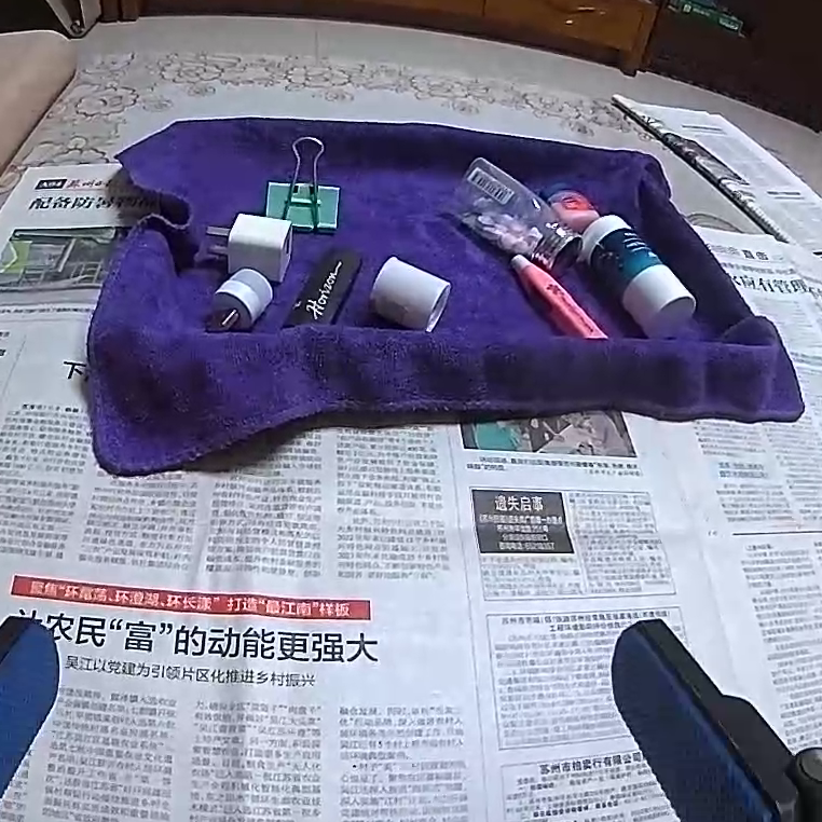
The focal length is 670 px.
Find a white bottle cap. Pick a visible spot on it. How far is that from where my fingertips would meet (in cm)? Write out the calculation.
Where the fingertips would meet: pixel (335, 609), depth ≈ 13.1 cm
White bottle cap: pixel (410, 296), depth ≈ 30.0 cm
Ahead = object depth - fingertip depth = 30.0 - 13.1 = 16.9 cm
Right of the fingertips ≈ 3.4 cm
Down from the fingertips ≈ -9.9 cm
Straight-line distance = √(ahead² + right² + down²) = √(16.9² + 3.4² + (-9.9)²) = 19.9 cm
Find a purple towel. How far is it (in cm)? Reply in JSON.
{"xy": [176, 393], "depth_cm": 25.3}
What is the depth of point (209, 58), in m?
0.538
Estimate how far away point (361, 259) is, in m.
0.333
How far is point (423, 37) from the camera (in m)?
1.795
